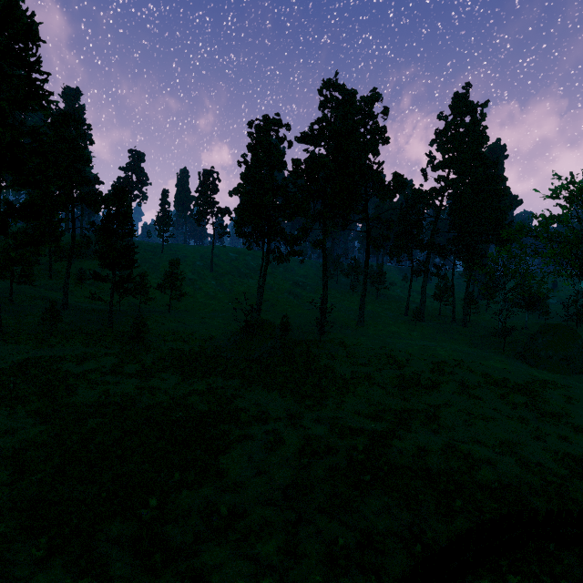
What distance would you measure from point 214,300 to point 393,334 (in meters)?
34.5

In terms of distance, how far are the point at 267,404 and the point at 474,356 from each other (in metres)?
28.8

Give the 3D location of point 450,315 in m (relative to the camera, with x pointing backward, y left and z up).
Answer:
(-63.09, -34.41, -5.22)

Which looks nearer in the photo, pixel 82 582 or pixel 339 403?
pixel 82 582

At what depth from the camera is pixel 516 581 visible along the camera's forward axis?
8156 millimetres

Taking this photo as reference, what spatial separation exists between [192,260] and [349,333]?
4921 cm

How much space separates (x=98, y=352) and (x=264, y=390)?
55.8 ft

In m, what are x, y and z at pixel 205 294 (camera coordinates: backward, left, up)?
(-60.59, 17.89, -0.66)

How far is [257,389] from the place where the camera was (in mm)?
22688

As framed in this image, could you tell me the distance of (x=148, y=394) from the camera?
1914 cm

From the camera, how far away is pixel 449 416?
20266 millimetres

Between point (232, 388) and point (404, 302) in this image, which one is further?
point (404, 302)

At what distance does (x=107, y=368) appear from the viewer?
78.2 feet

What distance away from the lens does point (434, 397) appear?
23.3 m

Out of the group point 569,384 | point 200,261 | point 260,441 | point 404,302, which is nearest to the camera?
point 260,441

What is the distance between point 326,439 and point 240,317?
37054 mm

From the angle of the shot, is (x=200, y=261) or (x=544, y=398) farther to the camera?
(x=200, y=261)

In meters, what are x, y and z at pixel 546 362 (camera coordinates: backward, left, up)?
(-33.84, -29.56, -8.20)

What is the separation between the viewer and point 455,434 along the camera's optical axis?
698 inches

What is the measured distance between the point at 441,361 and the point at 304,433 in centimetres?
2415

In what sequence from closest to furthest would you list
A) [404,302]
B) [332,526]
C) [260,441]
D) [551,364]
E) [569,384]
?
[332,526] < [260,441] < [569,384] < [551,364] < [404,302]

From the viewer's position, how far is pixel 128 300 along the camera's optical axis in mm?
49875

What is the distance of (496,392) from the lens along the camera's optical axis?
82.6 ft
